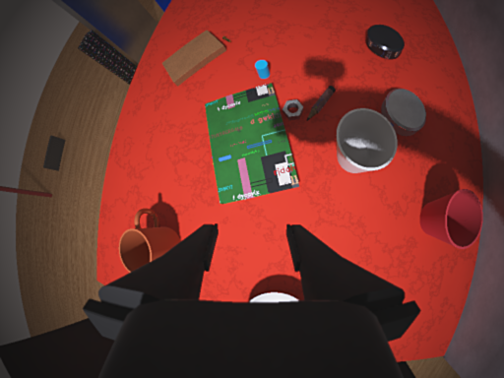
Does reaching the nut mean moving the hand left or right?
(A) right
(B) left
A
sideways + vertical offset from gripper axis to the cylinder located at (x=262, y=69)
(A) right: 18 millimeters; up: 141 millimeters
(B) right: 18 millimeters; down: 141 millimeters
A
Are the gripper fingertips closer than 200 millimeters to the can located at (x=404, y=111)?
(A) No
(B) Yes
A
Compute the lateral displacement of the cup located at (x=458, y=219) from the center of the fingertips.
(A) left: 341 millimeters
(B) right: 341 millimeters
B
